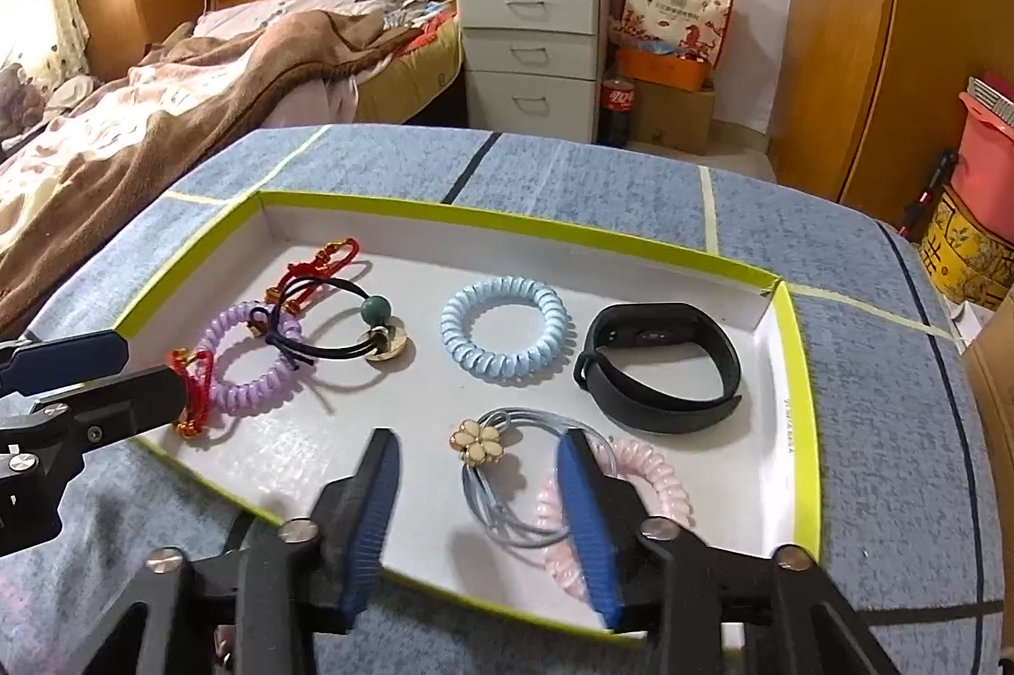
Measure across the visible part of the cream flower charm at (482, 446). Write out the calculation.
True size: about 1.6 cm
Edge pixels: (460, 424), (495, 459)
Size in the image = sqrt((495 - 460)^2 + (459 - 424)^2) = 49 px
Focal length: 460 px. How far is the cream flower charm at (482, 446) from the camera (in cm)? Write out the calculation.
Distance from the camera = focal length * true size / size in the image = 460 * 1.6 / 49 = 15.0 cm
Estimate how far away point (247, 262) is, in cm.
23.9
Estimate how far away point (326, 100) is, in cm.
75.1
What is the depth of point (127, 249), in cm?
26.7
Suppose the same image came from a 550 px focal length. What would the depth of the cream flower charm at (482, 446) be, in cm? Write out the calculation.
Distance from the camera = focal length * true size / size in the image = 550 * 1.6 / 49 = 18.0 cm
